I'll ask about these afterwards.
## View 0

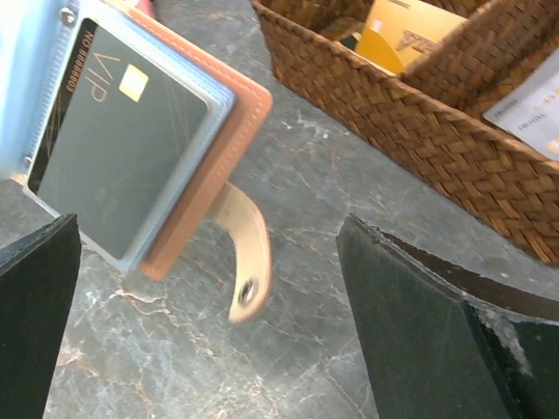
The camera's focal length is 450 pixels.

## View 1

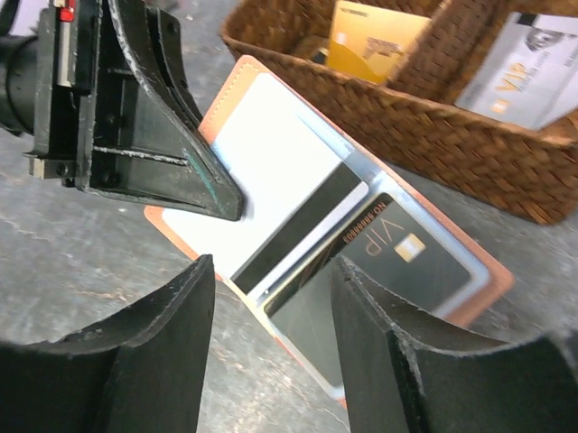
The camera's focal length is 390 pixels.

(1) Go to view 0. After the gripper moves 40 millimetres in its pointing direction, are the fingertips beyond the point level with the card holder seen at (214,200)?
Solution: Yep
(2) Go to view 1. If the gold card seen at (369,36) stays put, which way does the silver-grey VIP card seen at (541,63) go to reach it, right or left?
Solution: Left
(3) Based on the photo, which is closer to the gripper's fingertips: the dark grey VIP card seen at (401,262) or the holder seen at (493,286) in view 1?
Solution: The dark grey VIP card
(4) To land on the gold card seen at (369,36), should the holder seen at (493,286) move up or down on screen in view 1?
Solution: Up
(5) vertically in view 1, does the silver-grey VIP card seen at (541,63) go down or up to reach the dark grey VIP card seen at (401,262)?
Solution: Down
